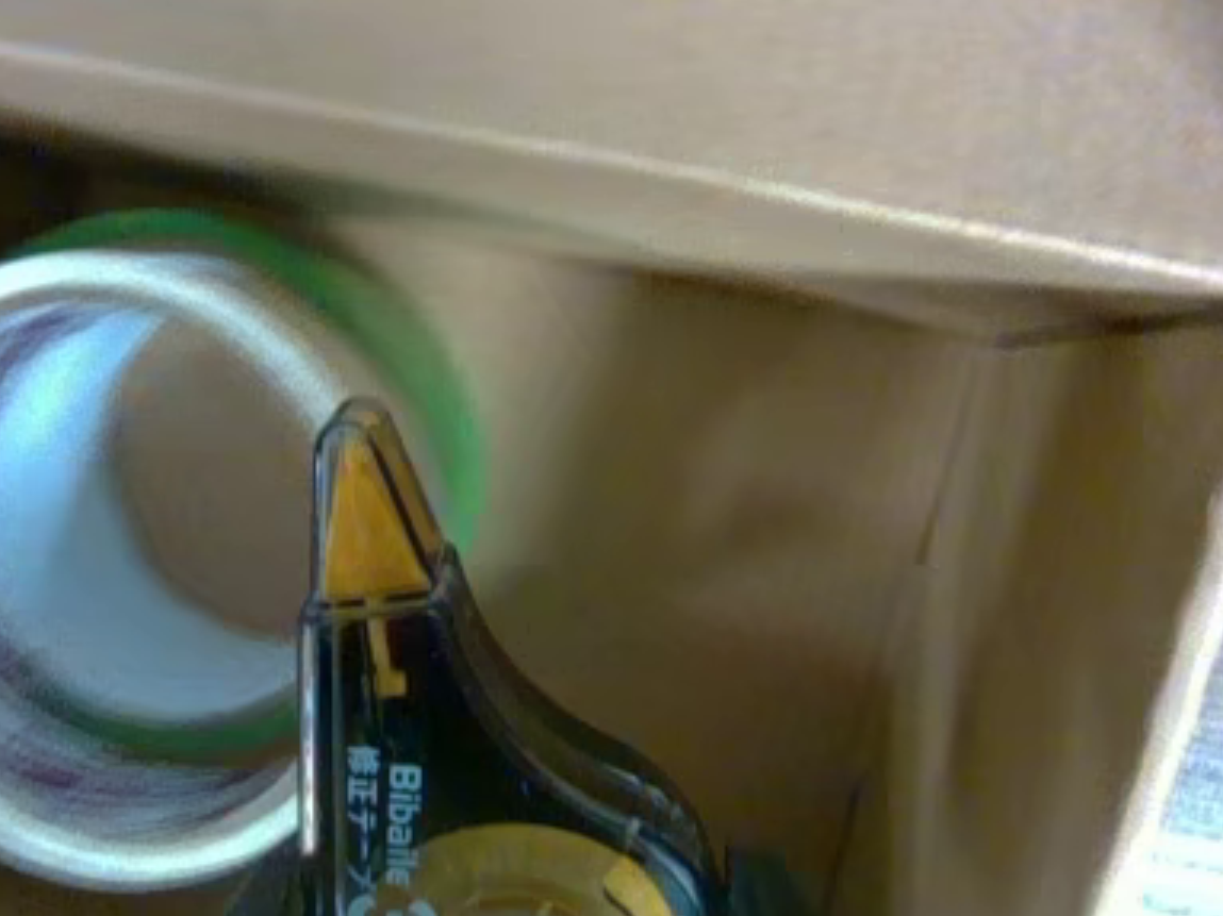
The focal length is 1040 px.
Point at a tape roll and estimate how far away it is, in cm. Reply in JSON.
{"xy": [59, 690], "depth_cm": 17.8}
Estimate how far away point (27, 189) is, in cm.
20.4
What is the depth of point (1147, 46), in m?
0.10
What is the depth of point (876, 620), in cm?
20.2
